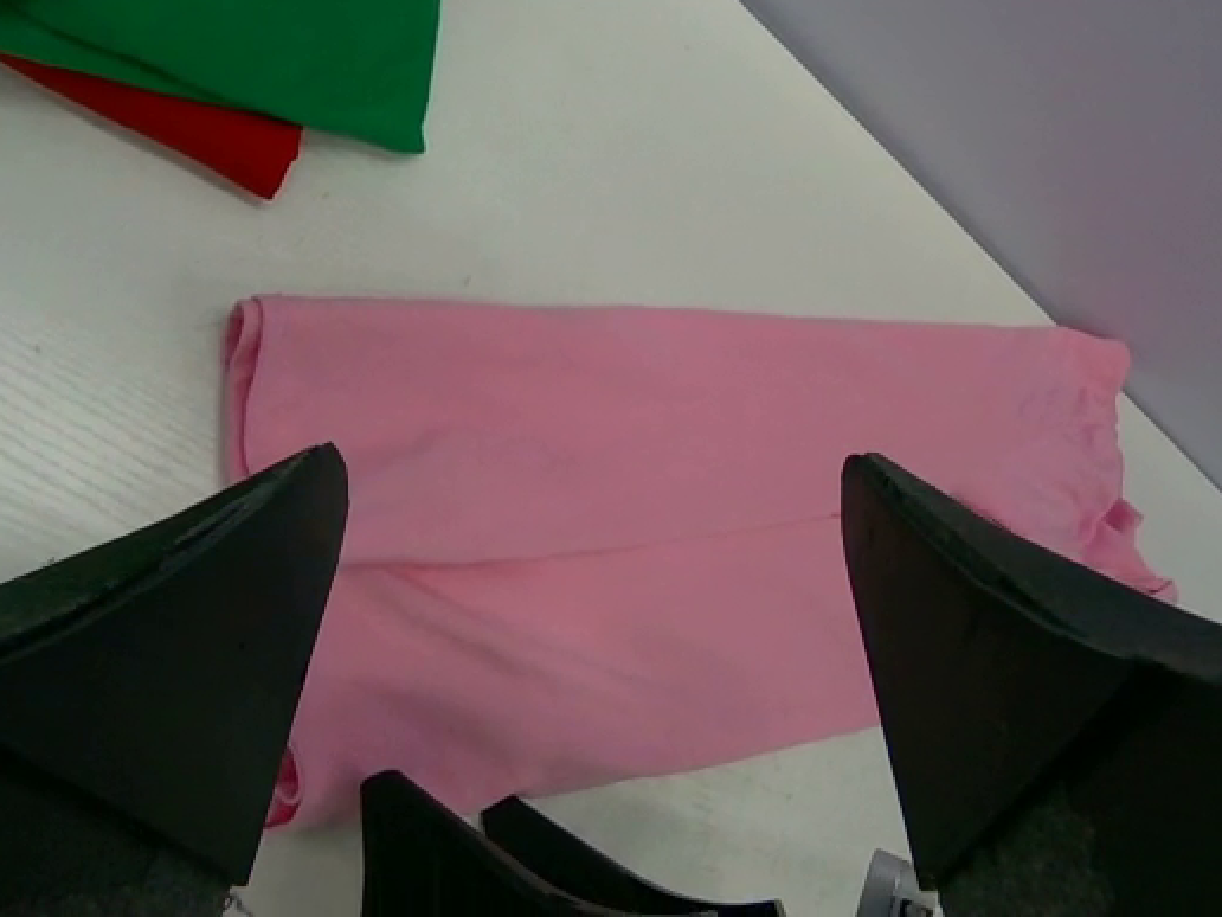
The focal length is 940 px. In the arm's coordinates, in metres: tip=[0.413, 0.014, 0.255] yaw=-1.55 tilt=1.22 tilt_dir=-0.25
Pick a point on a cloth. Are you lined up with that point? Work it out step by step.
Cloth: at (593, 586)
Going straight down, the gripper lands at: (229, 531)
Error right in the image ≈ 0.160 m
Error up in the image ≈ -0.017 m
Image right, in the arm's axes = (cos(yaw), sin(yaw)) = (cos(-1.55), sin(-1.55)) = (0.021, -1.000)
Image up, in the arm's axes = (-sin(yaw), cos(yaw)) = (1.000, 0.021)
Move = error right * image right + error up * image up = 0.160 * (0.021, -1.000) + (-0.017) * (1.000, 0.021) = (-0.014, -0.160) m
New position = tip + move = (0.413, 0.014) + (-0.014, -0.160) = (0.399, -0.146) m
Distance to move = sqrt((-0.014)^2 + (-0.160)^2) = 0.161 m
Lined up (within 0.02 m)? 0.161 >= 0.02, so no
